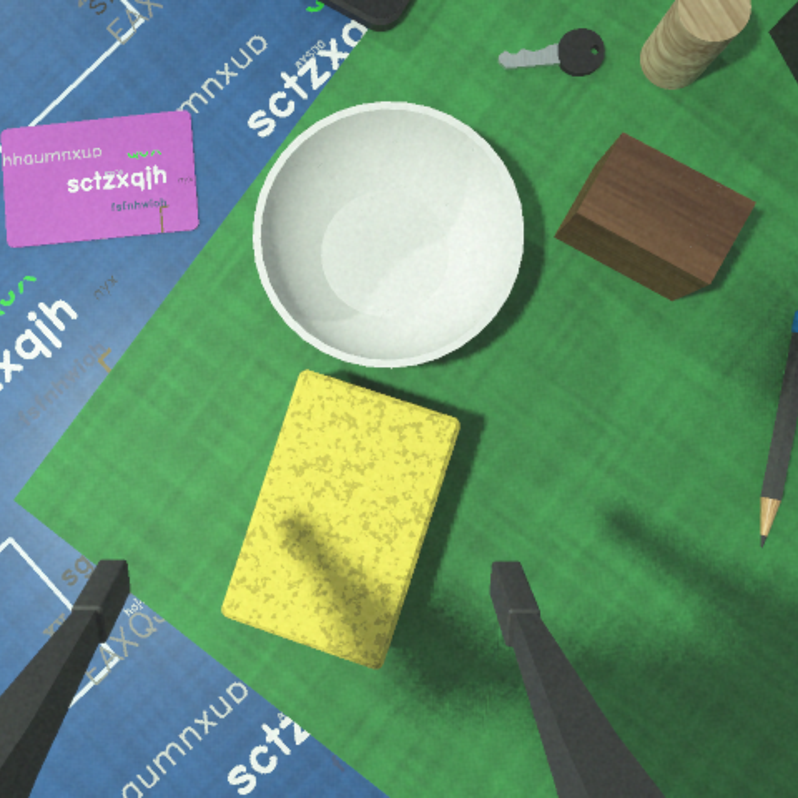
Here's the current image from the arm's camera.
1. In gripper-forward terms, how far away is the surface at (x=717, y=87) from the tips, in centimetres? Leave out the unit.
18.7
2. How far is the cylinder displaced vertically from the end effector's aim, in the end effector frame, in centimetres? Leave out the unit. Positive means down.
-13.6
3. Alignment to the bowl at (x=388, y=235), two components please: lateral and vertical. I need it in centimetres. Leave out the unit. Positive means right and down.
2.6, -6.3
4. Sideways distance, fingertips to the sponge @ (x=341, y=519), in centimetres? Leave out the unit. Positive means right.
0.8
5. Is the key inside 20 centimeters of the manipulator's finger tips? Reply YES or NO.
NO.
